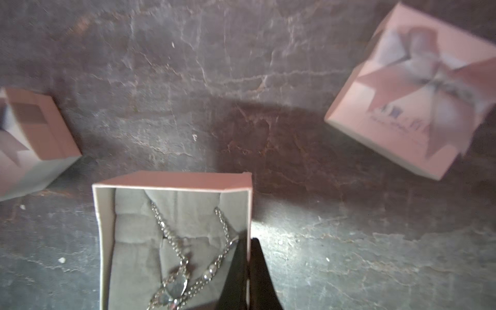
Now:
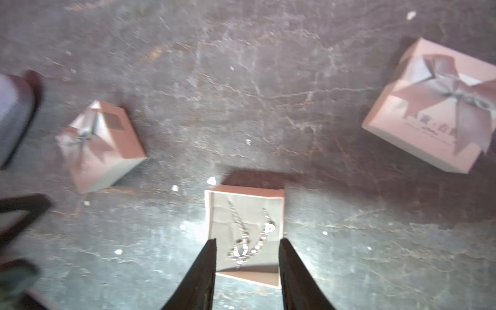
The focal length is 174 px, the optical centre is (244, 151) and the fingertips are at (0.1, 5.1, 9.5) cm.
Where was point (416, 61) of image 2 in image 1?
[389, 36]
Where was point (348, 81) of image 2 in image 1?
[310, 62]
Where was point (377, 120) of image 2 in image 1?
[339, 113]
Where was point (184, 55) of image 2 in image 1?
[116, 28]
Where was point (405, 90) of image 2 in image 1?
[373, 74]
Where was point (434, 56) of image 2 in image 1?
[411, 29]
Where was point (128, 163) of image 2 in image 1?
[52, 164]
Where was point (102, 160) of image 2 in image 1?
[16, 162]
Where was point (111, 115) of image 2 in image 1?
[28, 105]
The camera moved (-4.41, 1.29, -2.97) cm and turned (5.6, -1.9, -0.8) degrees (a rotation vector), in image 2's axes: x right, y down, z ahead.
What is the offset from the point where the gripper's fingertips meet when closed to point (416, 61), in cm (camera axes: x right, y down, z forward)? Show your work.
Same point in image 1: (389, 36)
Lens distortion: small
Corrected for the turn = (389, 36) rotated by (-5.6, 1.9, 0.8) degrees = (392, 58)
Shift in x = 392 - 416 = -24 px
Pixels from centre = 392 - 244 = 148 px
Depth = (focal length × move right - pixels from centre × move ahead) / shift = (174 × (-4.41) - 148 × (-2.97)) / (-24) = (-767.34 - (-439.56)) / (-24) = -327.78 / (-24) = 13.7 cm
Right of the camera ≈ 13.5 cm
Down from the camera ≈ -6.6 cm
From the fingertips = (right, down, depth) - fingertips = (13.5, -6.6, 13.7) - (0.1, 5.1, 9.5) = (13.4, -11.7, 4.2) cm
Between the fingers? no
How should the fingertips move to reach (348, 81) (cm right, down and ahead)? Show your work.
Same point in image 1: (310, 62)
Lens distortion: small
Corrected for the turn = (310, 62) rotated by (-5.6, 1.9, 0.8) degrees = (315, 82)
Shift in x = 315 - 348 = -33 px
Pixels from centre = 315 - 244 = 71 px
Depth = (focal length × move right - pixels from centre × move ahead) / shift = (174 × (-4.41) - 71 × (-2.97)) / (-33) = (-767.34 - (-210.87)) / (-33) = -556.47 / (-33) = 16.9 cm
Right of the camera ≈ 10.1 cm
Down from the camera ≈ -6.3 cm
From the fingertips = (right, down, depth) - fingertips = (10.1, -6.3, 16.9) - (0.1, 5.1, 9.5) = (10.0, -11.4, 7.4) cm
Between the fingers? no
